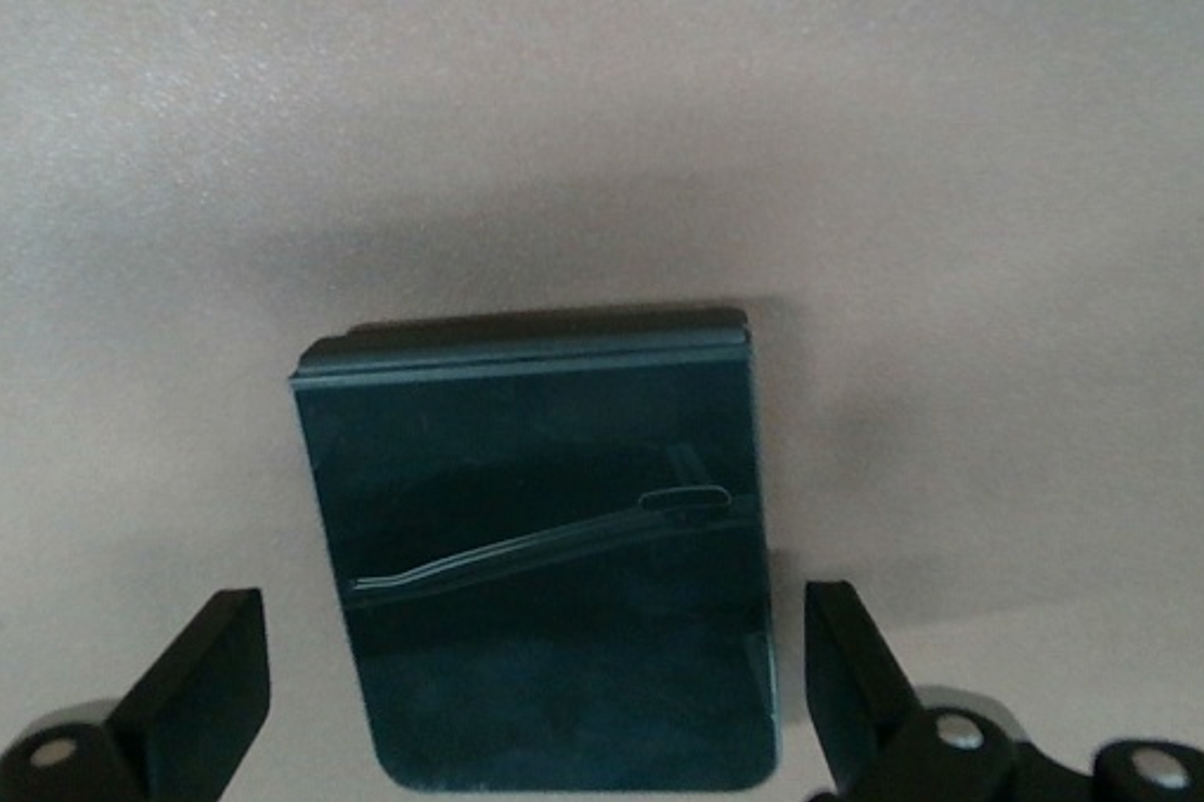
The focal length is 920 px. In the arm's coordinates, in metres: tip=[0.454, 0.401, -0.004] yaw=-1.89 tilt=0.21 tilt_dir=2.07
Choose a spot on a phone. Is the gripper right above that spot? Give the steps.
Phone: pixel (545, 561)
Spot straight below the gripper: (537, 601)
Error right in the image ≈ 0.007 m
Error up in the image ≈ 0.024 m
Image right, in the arm's axes = (cos(yaw), sin(yaw)) = (cos(-1.89), sin(-1.89)) = (-0.314, -0.949)
Image up, in the arm's axes = (-sin(yaw), cos(yaw)) = (0.949, -0.314)
Move = error right × image right + error up × image up = 0.007 × (-0.314, -0.949) + 0.024 × (0.949, -0.314) = (0.021, -0.014) m
Goal = tip + move = (0.454, 0.401) + (0.021, -0.014) = (0.475, 0.387) m
Distance to move = √(0.021² + (-0.014)²) = 0.025 m
Lined up (within 0.02 m)? 0.025 ≥ 0.02, so no
